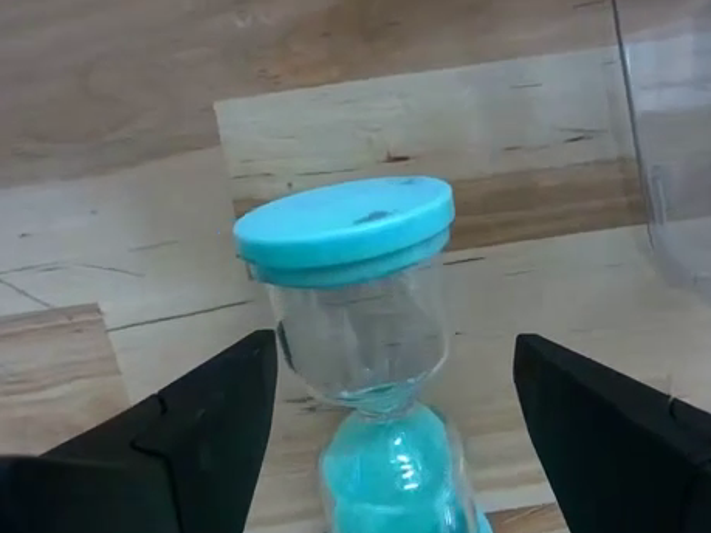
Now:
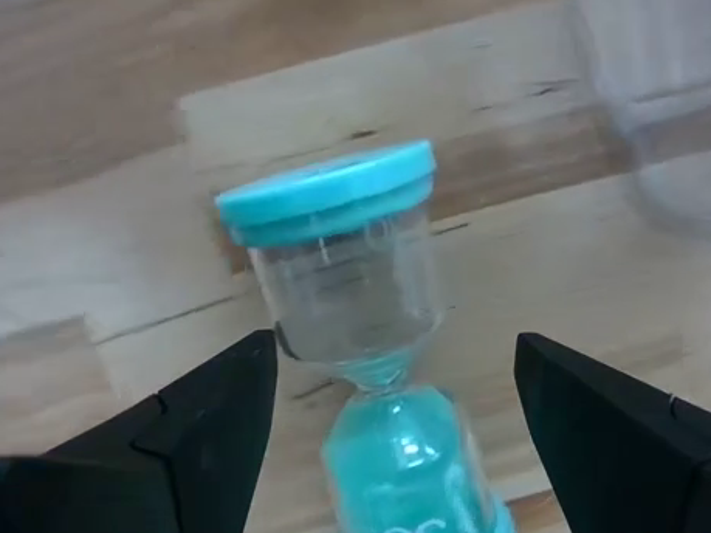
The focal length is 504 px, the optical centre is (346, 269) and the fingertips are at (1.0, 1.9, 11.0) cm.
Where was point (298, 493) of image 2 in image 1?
[291, 487]
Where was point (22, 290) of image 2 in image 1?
[38, 272]
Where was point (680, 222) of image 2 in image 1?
[685, 279]
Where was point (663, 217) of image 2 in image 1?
[669, 273]
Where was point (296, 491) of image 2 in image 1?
[290, 486]
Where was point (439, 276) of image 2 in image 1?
[449, 304]
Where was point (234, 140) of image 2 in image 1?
[268, 150]
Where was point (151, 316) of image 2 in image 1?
[167, 310]
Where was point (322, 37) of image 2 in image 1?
[370, 58]
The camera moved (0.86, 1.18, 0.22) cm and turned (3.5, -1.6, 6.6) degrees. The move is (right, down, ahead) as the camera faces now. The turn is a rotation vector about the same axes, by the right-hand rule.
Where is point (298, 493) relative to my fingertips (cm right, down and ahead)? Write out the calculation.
Same point in image 1: (291, 487)
Lens distortion: small
With the camera's turn undone = (291, 487) rotated by (-3.5, 1.6, -6.6) degrees = (332, 528)
Parallax in y = 528 - 493 = 35 px
Pixels from centre = 528 - 269 = 259 px
Depth = (focal length * move down - pixels from centre * move ahead) / parallax = (504 * 1.18 - 259 * 0.22) / 35 = (594.72 - 56.98) / 35 = 537.74 / 35 = 15.4 cm
Right of the camera = (x - centre x) * depth / focal length = (298 - 346) * 15.4 / 504 = -1.5 cm
Down from the camera = (y - centre y) * depth / focal length = (493 - 269) * 15.4 / 504 = 6.8 cm
From the fingertips = (right, down, depth) - fingertips = (-1.5, 6.8, 15.4) - (1.0, 1.9, 11.0) = (-2.5, 4.9, 4.4) cm
Between the fingers? no
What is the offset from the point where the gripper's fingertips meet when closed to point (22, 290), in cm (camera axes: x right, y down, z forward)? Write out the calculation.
Same point in image 1: (38, 272)
Lens distortion: small
With the camera's turn undone = (38, 272) rotated by (-3.5, 1.6, -6.6) degrees = (60, 337)
Parallax in y = 337 - 290 = 47 px
Pixels from centre = 337 - 269 = 68 px
Depth = (focal length * move down - pixels from centre * move ahead) / parallax = (504 * 1.18 - 68 * 0.22) / 47 = (594.72 - 14.96) / 47 = 579.76 / 47 = 12.3 cm
Right of the camera = (x - centre x) * depth / focal length = (22 - 346) * 12.3 / 504 = -7.9 cm
Down from the camera = (y - centre y) * depth / focal length = (290 - 269) * 12.3 / 504 = 0.5 cm
From the fingertips = (right, down, depth) - fingertips = (-7.9, 0.5, 12.3) - (1.0, 1.9, 11.0) = (-8.9, -1.4, 1.3) cm
Between the fingers? no
